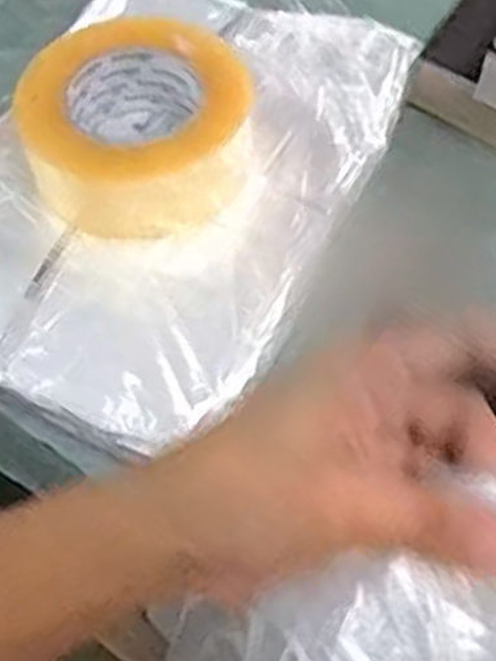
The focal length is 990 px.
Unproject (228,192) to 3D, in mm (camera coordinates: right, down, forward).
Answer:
(-12, -81, 587)

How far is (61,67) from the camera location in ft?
1.937

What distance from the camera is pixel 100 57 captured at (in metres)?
0.592

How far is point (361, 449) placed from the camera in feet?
0.919

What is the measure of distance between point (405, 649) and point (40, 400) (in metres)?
0.298

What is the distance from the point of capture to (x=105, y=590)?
0.971 feet

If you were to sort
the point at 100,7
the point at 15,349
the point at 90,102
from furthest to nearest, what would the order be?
the point at 100,7 → the point at 90,102 → the point at 15,349

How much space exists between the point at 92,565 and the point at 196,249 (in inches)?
11.70

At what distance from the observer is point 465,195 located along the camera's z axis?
2.006ft

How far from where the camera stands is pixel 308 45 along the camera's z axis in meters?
0.640

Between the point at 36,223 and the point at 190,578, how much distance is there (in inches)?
13.15

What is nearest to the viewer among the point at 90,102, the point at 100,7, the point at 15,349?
the point at 15,349

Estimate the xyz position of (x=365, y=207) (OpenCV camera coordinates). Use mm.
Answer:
(70, -73, 587)

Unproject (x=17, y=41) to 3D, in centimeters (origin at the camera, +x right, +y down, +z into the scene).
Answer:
(-16.4, -20.6, 71.5)

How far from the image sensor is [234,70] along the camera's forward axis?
564 mm

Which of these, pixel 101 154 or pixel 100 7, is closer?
pixel 101 154

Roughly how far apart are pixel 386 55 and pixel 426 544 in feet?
1.426

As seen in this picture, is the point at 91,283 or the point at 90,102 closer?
the point at 91,283

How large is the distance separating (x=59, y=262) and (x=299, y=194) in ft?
0.462

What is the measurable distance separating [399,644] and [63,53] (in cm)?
43.7

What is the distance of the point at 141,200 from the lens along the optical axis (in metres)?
0.569

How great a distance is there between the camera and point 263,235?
557mm
